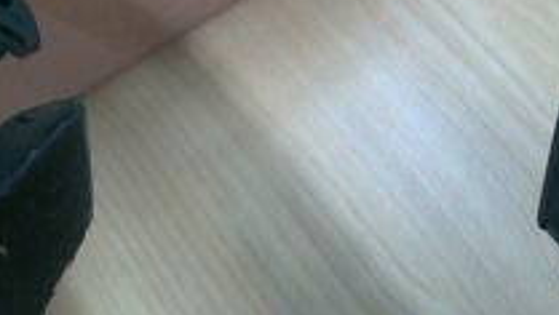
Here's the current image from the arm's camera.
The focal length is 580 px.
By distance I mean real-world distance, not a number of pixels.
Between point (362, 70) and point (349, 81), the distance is 0.7cm.
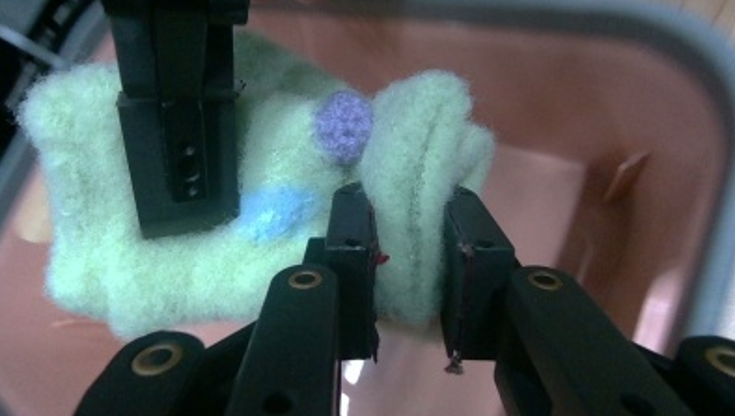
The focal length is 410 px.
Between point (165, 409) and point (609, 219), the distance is 17.1cm.
